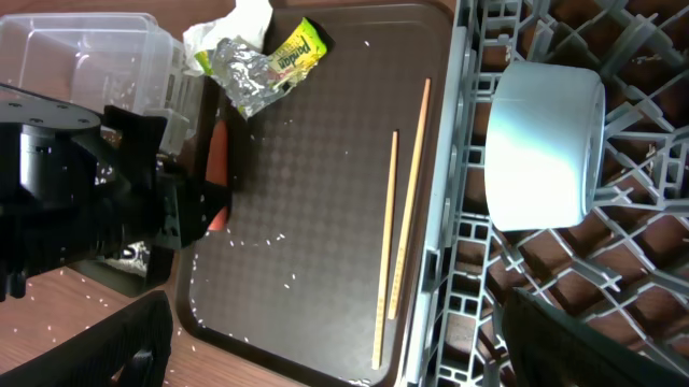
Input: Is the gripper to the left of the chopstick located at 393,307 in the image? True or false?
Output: True.
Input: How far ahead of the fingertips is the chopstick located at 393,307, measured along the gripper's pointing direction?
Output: Looks like 19.5 centimeters.
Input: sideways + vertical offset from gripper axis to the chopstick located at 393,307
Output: It's 5.0 centimeters right and 17.7 centimeters down in the gripper's frame.
